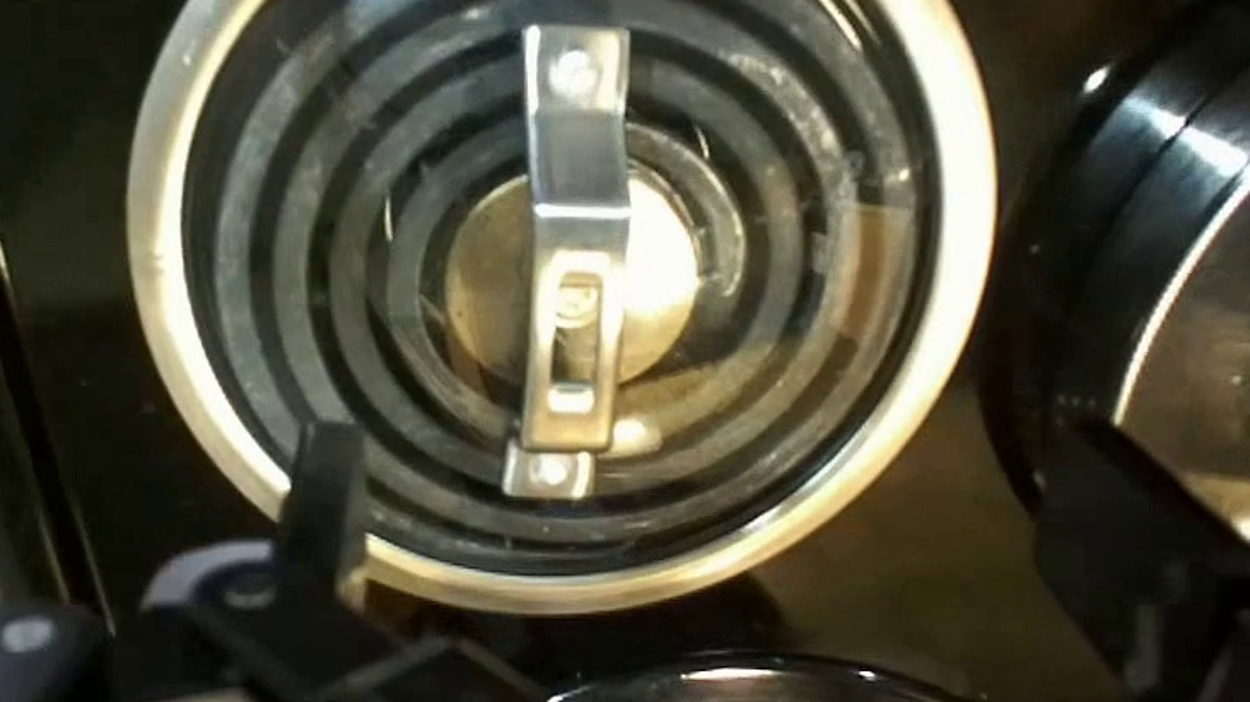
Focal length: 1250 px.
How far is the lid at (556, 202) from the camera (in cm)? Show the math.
Real size: about 17.9 cm
Endpoints: (130, 202), (992, 202)
Size in pixels = 992 - 130 = 862 px
Depth = focal length * real size / size in pixels = 1250 * 17.9 / 862 = 26.0 cm
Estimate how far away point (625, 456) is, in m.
0.291
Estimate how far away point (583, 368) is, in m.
0.264
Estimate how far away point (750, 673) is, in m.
0.335
